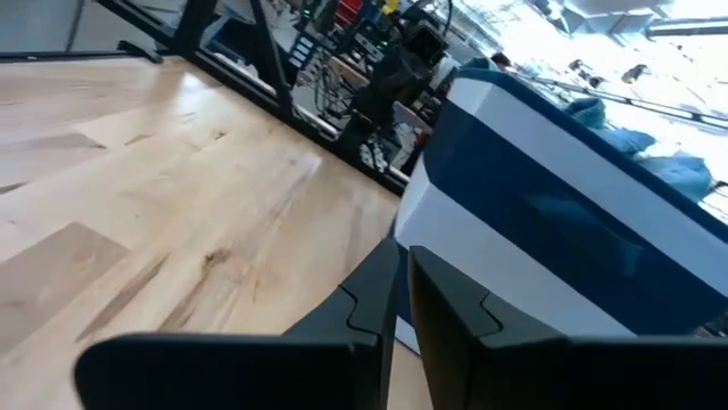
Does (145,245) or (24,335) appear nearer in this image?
(24,335)

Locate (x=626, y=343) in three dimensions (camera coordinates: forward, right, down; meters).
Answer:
(0.035, 0.025, 0.013)

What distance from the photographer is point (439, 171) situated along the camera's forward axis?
0.327 m

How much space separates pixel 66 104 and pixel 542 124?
1.546ft

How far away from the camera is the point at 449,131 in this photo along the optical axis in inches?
13.57

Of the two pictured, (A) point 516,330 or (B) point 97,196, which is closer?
(A) point 516,330

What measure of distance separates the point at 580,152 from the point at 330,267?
0.278 m

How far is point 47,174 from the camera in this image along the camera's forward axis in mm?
299

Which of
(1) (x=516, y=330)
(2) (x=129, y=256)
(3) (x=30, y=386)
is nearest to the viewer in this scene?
(1) (x=516, y=330)

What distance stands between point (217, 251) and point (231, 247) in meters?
0.018

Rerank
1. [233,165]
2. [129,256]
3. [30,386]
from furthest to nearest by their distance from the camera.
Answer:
[233,165], [129,256], [30,386]

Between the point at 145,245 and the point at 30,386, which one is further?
the point at 145,245

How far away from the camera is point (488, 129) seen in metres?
0.302

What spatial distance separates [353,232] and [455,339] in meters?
0.471

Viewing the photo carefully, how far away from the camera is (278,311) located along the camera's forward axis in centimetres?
32.5

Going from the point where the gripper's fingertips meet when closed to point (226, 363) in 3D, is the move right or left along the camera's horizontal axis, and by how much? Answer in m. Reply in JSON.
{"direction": "left", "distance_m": 0.023}

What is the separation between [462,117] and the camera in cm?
32.5

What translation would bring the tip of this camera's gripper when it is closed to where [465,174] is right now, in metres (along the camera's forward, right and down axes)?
(0.210, 0.079, -0.046)

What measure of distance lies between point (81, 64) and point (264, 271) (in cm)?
38.4

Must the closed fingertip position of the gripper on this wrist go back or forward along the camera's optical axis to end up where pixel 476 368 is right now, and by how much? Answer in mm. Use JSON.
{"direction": "back", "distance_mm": 49}

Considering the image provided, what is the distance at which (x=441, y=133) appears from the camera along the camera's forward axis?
0.367 meters

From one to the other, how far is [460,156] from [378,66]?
29.2 centimetres

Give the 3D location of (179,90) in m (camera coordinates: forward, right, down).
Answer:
(0.594, -0.296, -0.187)

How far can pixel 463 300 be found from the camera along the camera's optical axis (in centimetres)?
7.1

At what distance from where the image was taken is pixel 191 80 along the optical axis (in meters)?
0.666

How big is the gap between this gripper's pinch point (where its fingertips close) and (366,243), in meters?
0.434

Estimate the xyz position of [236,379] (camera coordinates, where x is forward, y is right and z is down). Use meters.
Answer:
(0.036, -0.012, 0.017)
